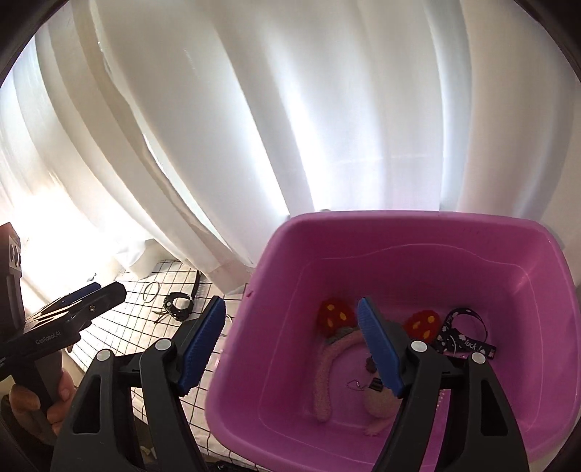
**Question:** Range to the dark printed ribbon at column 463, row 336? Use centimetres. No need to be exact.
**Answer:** Looks like 25 centimeters.

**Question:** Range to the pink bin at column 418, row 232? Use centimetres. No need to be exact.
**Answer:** Looks like 22 centimeters.

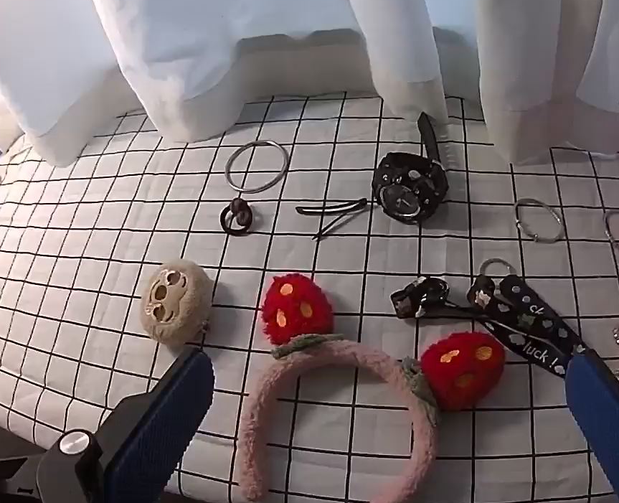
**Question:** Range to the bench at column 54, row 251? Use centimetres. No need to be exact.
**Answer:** Looks like 49 centimeters.

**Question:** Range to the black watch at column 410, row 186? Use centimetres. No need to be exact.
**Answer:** Looks like 36 centimeters.

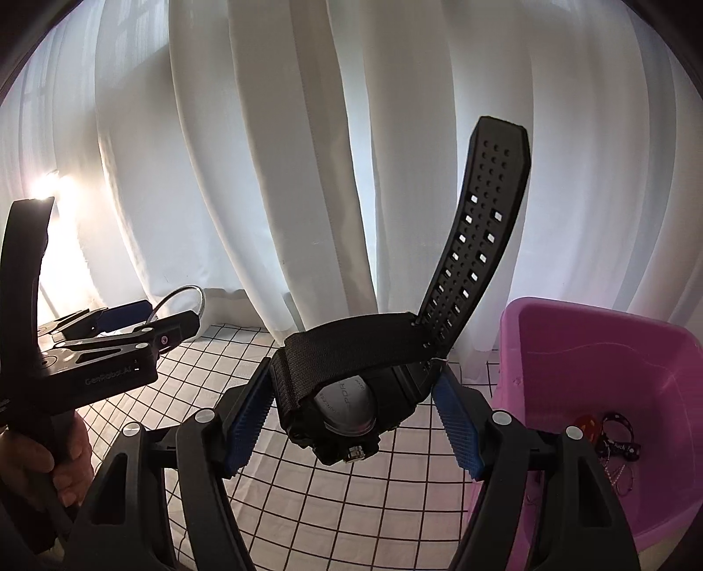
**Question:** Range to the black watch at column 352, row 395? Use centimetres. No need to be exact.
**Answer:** Looks like 11 centimeters.

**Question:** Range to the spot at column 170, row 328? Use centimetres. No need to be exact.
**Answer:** Looks like 14 centimeters.

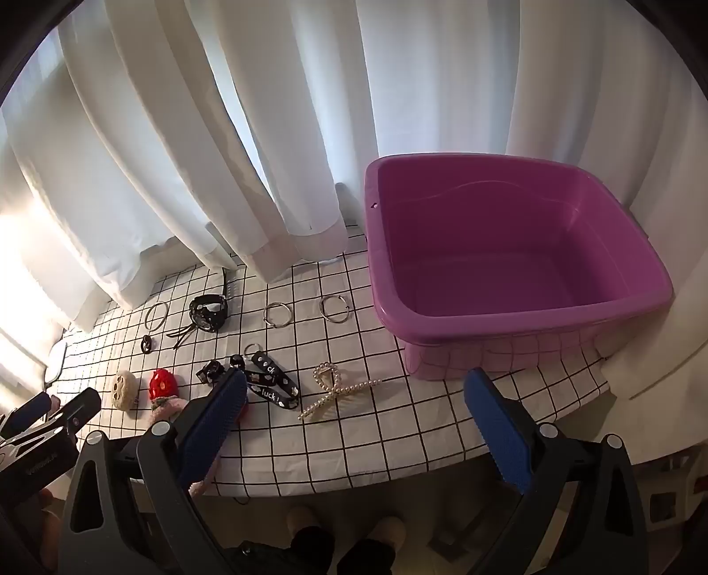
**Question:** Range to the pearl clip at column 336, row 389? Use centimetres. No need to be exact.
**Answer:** Looks like 35 centimeters.

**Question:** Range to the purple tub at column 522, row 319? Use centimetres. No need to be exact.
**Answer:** Looks like 18 centimeters.

